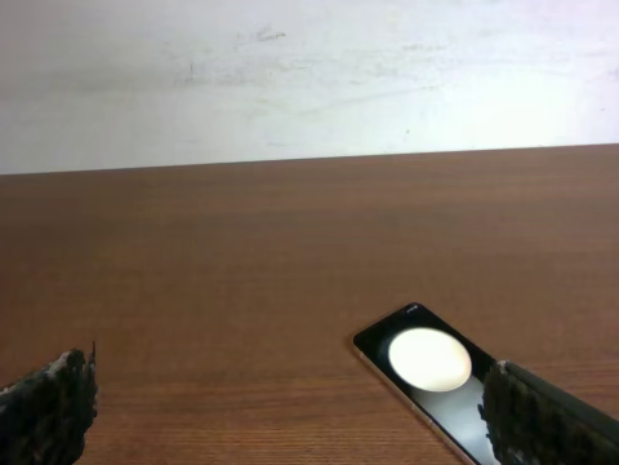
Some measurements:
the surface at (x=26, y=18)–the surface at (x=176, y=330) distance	0.47 metres
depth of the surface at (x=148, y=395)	0.29 metres
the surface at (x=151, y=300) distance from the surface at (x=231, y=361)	0.11 metres
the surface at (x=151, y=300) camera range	0.38 metres
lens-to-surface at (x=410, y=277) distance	0.39 metres
